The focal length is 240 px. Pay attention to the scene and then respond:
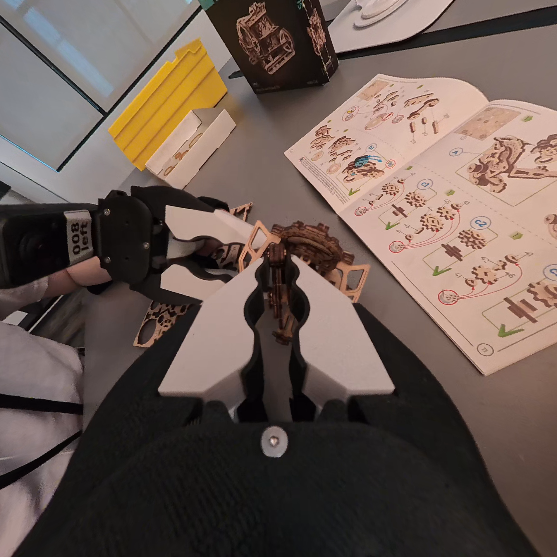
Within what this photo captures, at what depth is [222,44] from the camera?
2.343 metres

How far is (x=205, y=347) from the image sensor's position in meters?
0.076

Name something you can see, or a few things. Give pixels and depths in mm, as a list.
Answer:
- grey table (501, 424): 108 mm
- dark wooden sub-assembly (278, 288): 149 mm

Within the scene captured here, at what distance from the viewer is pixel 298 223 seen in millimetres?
142

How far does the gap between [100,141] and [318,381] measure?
306.4 centimetres

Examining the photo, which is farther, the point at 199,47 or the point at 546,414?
the point at 199,47

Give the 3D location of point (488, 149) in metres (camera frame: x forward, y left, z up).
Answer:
(0.164, -0.147, 0.090)

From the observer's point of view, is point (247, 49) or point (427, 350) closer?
point (427, 350)

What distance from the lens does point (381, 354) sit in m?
0.074

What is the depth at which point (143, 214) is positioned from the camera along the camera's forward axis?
0.185 m

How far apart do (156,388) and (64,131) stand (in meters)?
3.107

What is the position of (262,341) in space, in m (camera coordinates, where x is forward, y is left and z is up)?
(0.196, 0.013, -0.053)

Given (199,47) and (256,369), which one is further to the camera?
(199,47)

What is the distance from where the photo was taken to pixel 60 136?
212.8 centimetres

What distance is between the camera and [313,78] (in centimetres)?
33.7

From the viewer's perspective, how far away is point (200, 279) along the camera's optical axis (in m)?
0.190

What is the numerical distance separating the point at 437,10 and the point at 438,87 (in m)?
0.161

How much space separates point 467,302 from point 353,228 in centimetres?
9.4
